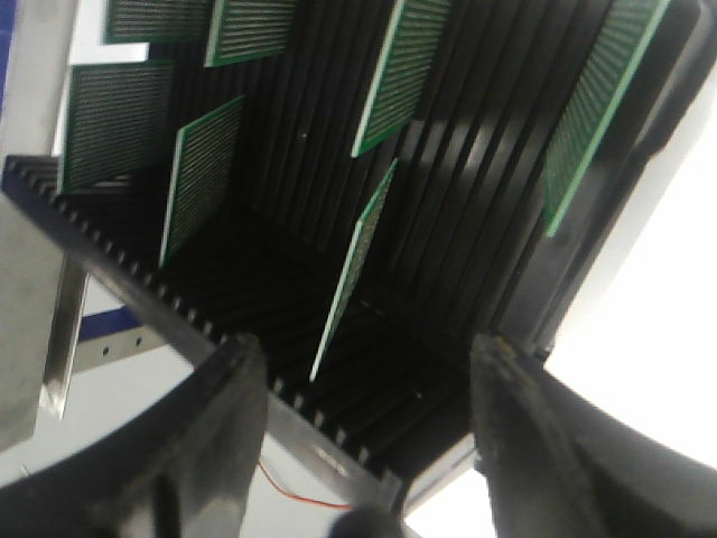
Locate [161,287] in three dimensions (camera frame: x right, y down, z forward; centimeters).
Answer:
(-7.8, 1.7, 21.7)

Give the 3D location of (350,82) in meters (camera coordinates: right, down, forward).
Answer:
(-0.004, -0.070, 0.237)

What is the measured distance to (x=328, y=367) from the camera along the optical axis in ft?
0.66

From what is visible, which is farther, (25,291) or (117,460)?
(25,291)

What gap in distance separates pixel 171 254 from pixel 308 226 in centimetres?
6.5

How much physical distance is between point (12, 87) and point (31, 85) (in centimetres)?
1.3

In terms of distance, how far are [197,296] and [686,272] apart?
18.3cm

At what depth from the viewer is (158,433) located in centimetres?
7.7

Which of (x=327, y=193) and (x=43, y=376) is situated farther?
(x=43, y=376)

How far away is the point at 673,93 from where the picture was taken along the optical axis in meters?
0.18

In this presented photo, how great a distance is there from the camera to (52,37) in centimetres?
38.2

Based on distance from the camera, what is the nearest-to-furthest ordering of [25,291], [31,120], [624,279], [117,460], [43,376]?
1. [117,460]
2. [624,279]
3. [31,120]
4. [25,291]
5. [43,376]

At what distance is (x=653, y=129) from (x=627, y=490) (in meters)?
0.15

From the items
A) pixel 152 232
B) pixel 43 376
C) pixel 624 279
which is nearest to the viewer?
pixel 624 279

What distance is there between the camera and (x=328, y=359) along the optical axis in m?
0.21

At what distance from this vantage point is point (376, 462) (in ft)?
0.55

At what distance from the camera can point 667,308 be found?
20.4cm

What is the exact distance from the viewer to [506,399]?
0.10 metres

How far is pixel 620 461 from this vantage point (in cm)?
6.8

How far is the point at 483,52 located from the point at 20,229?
38.5cm

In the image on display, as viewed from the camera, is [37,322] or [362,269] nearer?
[362,269]

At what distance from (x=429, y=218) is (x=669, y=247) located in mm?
89

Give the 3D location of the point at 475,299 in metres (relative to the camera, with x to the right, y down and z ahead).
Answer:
(0.047, 0.022, 0.222)
